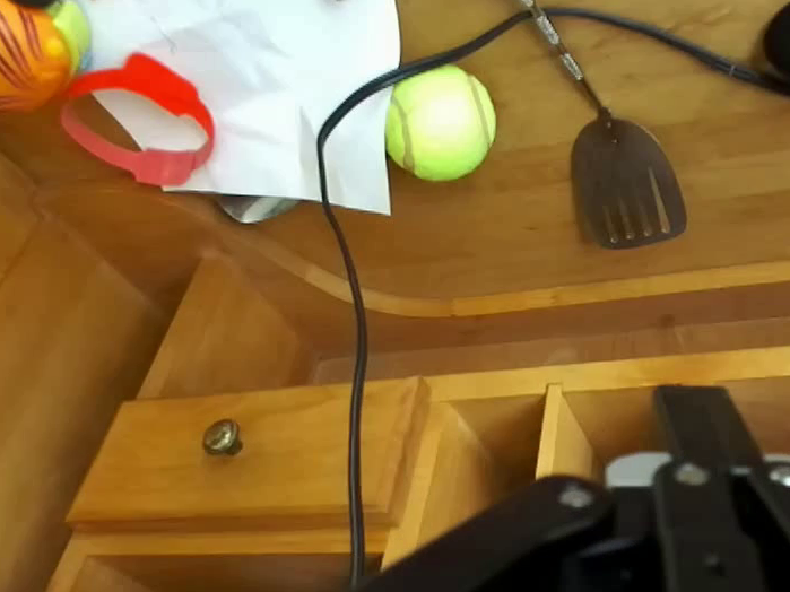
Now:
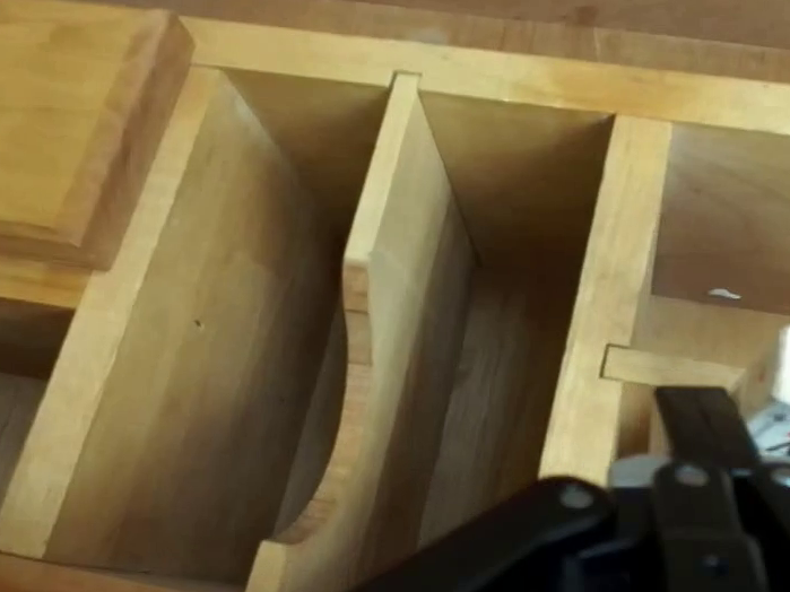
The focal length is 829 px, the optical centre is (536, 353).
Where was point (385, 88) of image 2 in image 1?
[542, 395]
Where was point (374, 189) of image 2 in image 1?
[545, 452]
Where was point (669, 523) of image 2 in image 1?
on the gripper
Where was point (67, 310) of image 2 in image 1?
[379, 554]
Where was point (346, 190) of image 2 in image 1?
[526, 461]
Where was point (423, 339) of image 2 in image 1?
hidden
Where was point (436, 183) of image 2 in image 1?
[582, 447]
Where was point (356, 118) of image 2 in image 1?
[527, 416]
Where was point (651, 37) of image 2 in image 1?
[715, 325]
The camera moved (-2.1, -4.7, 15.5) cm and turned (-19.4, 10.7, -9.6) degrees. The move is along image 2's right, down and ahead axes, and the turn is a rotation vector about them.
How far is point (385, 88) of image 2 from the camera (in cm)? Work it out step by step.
Match in image 1: (542, 395)
Lens distortion: small
Corrected for the turn = (542, 395) rotated by (19.4, -10.7, 9.6) degrees = (399, 93)
Disparity in x = 399 - 385 = 14 px
Pixels from centre = 399 - 536 = -137 px
Depth = (focal length × move right - pixels from centre × move ahead) / disparity = (829 × (-2.1) - (-137) × 15.5) / 14 = (-1740.9 - (-2123.5)) / 14 = 382.6 / 14 = 27.3 cm
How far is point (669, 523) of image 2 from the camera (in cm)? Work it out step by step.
Match in image 1: it moves with the camera, so can't triangulate
Estimated depth ≈ 11.3 cm
